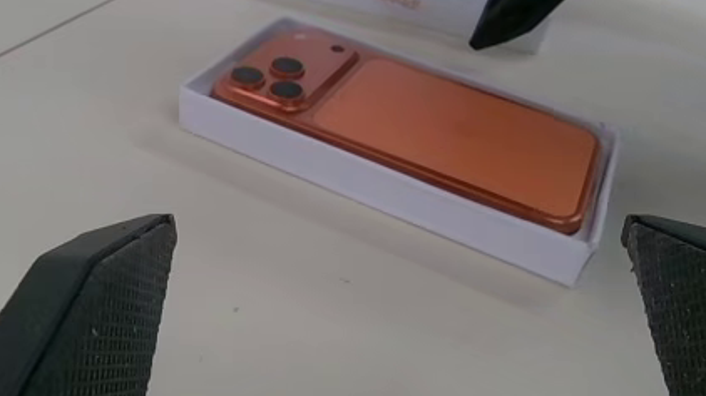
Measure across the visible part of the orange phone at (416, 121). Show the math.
Real size ≈ 15.3 cm
Opposite edges: (245, 58), (593, 187)
Size in pixels = √((593 − 245)² + (187 − 58)²) = 371 px
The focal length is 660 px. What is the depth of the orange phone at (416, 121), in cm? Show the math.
Depth = focal length × real size ÷ size in pixels = 660 × 15.3 ÷ 371 = 27.2 cm
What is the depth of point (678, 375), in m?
0.087
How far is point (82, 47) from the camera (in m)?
0.317
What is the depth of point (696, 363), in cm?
8.3
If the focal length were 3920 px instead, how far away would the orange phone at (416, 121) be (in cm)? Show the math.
Depth = focal length × real size ÷ size in pixels = 3920 × 15.3 ÷ 371 = 161.7 cm
